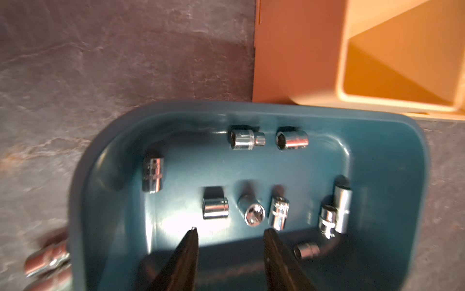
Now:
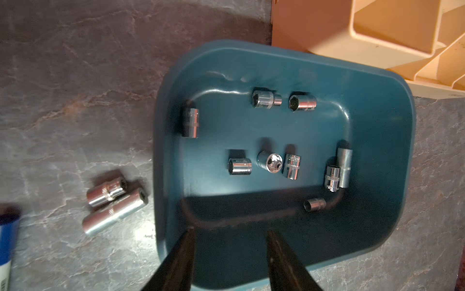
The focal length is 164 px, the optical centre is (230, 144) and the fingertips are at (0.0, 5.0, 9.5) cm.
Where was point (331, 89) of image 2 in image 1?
[327, 125]
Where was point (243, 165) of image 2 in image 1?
[220, 207]
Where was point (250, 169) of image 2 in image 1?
[227, 213]
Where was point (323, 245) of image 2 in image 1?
out of view
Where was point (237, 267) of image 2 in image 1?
out of view
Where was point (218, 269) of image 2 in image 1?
out of view
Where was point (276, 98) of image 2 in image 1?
[259, 137]
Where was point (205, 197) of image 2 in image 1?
[174, 250]
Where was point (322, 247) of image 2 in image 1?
out of view
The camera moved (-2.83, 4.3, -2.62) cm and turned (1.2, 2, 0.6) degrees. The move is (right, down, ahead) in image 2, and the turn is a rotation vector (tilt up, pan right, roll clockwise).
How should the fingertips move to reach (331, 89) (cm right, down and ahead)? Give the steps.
Match in image 1: (327, 125)
Lens distortion: small
Corrected for the turn = (327, 125) rotated by (-1.2, -2, -0.6) degrees = (319, 128)
Disparity in y = 128 − 89 = 39 px
Pixels from centre = 128 − 144 = -16 px
Depth = (focal length × move down − pixels from centre × move ahead) / disparity = (164 × 4.3 − (-16) × (-2.62)) / 39 = (705.2 − 41.92) / 39 = 663.28 / 39 = 17.0 cm
Right of the camera ≈ 10.6 cm
Down from the camera ≈ -5.4 cm
Offset = (right, down, depth) − fingertips = (10.6, -5.4, 17.0) − (0.0, 5.0, 9.5) = (10.6, -10.4, 7.5) cm
Would the fingertips close on that exact spot? no
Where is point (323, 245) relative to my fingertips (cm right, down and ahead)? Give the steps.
Match in image 1: out of view, so can't triangulate
Depth by eye ≈ 16.7 cm
Right of the camera ≈ 9.5 cm
Down from the camera ≈ 9.7 cm
Offset = (right, down, depth) − fingertips = (9.5, 9.7, 16.7) − (0.0, 5.0, 9.5) = (9.5, 4.7, 7.2) cm
Would the fingertips close on that exact spot? no
